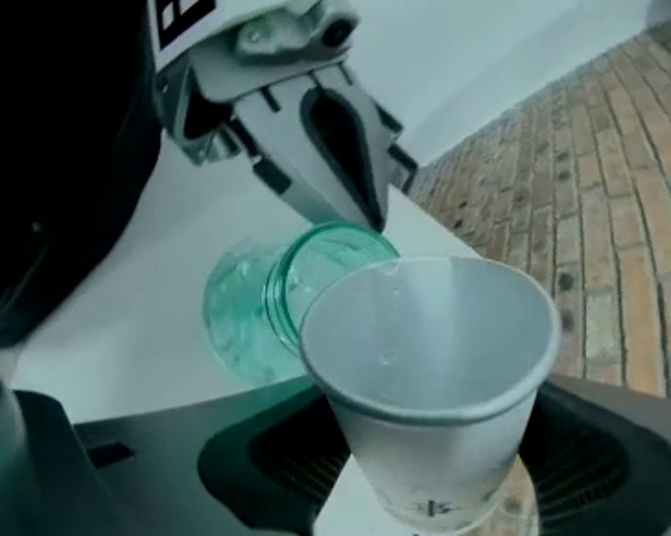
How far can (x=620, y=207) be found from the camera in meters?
0.311

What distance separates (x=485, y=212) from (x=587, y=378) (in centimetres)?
53.0

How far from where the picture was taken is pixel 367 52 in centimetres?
117.7

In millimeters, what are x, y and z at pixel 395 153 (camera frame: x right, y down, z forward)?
(312, -645, 1470)

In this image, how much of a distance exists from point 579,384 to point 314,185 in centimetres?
13.2

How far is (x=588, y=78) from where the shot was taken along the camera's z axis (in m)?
0.510

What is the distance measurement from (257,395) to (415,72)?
149.2cm

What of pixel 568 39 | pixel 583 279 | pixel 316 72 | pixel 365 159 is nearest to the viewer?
pixel 316 72

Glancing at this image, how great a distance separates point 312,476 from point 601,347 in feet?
1.380

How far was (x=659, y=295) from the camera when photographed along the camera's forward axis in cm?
21.1

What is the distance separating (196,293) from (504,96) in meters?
1.228

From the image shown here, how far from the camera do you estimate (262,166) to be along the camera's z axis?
0.131 m

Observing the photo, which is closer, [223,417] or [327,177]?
[223,417]

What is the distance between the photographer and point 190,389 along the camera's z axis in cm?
29.2

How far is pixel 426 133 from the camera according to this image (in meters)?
1.273

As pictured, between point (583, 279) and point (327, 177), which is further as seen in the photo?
point (583, 279)

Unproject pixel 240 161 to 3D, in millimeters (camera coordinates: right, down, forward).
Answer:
(-131, -137, 367)

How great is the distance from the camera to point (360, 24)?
1.068 meters

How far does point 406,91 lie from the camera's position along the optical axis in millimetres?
1250

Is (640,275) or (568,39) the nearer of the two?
(640,275)

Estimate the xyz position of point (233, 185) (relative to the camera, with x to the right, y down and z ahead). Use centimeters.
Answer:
(-13.3, -10.1, 35.8)

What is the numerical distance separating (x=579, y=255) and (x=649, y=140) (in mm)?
303

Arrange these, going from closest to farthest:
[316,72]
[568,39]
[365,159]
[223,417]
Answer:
[223,417]
[316,72]
[365,159]
[568,39]
